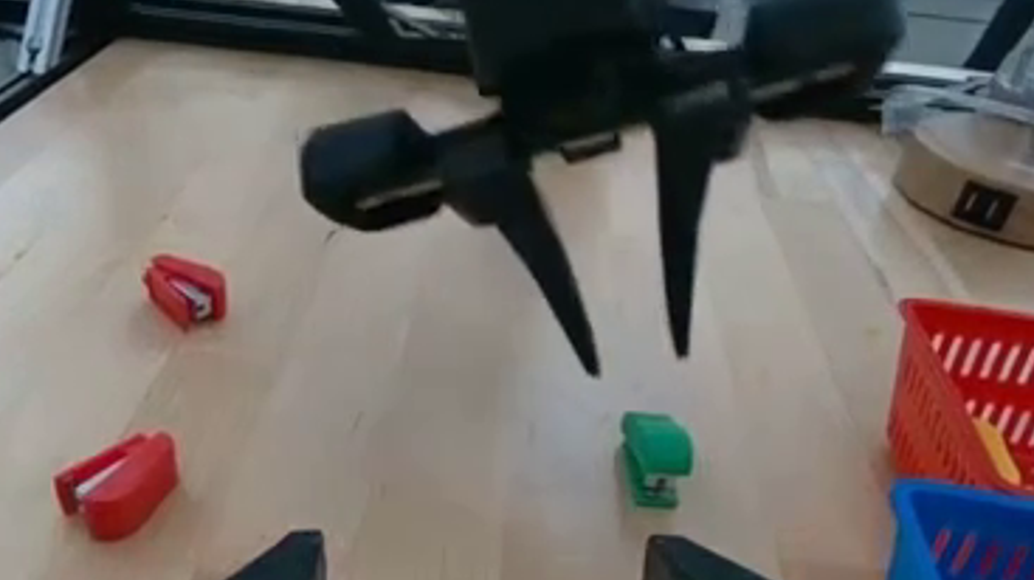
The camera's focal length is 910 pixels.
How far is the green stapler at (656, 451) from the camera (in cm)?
33.2
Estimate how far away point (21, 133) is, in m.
0.548
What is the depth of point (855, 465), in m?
0.349
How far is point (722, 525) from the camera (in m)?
0.317
